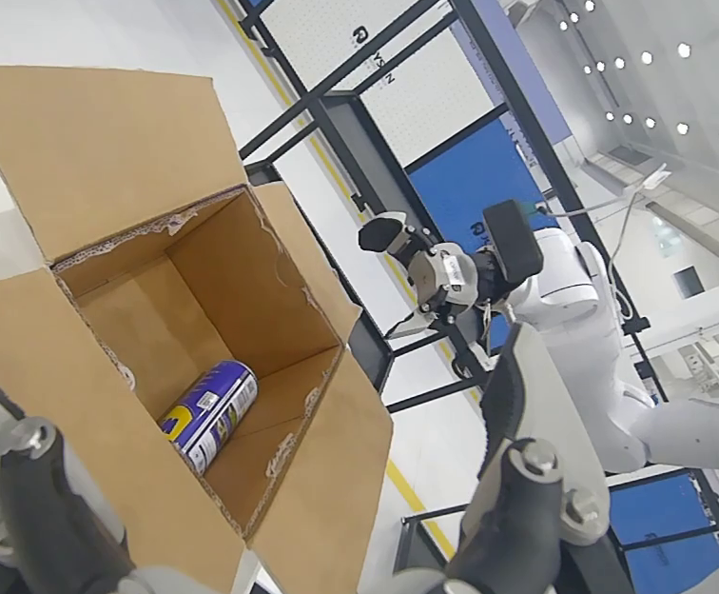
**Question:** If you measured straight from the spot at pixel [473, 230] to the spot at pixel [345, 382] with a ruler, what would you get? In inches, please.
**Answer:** approx 111.6 in

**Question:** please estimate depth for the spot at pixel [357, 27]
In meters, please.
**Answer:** It's about 2.848 m away.

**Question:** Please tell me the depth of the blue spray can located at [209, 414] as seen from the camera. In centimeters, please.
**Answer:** Roughly 44.1 cm.

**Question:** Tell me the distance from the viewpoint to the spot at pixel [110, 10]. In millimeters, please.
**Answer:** About 1820 mm.

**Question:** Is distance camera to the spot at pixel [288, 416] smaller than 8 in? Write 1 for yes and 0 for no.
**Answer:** 0

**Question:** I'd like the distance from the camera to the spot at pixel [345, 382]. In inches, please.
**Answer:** That's 20.7 in.

